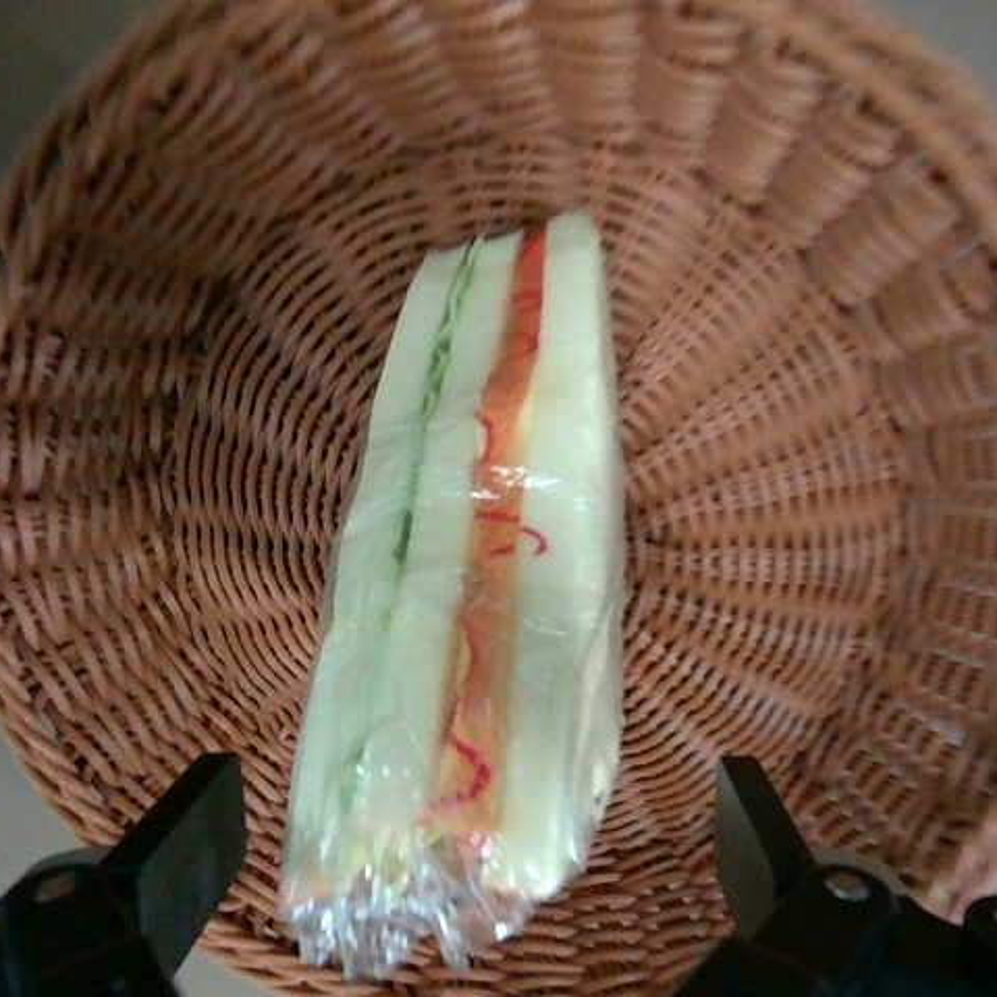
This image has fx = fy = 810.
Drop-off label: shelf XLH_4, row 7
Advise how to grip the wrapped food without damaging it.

Grip it gently by its sides with light force, since the soft bread can easily be squashed.

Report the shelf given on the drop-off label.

XLH_4

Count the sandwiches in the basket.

One sandwich

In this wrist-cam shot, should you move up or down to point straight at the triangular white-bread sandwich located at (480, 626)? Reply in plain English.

Going by the hand-eye camera, the hand must shift toward the triangular white-bread sandwich located at (480, 626) up.

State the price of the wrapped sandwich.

I can't tell its price from the photo.

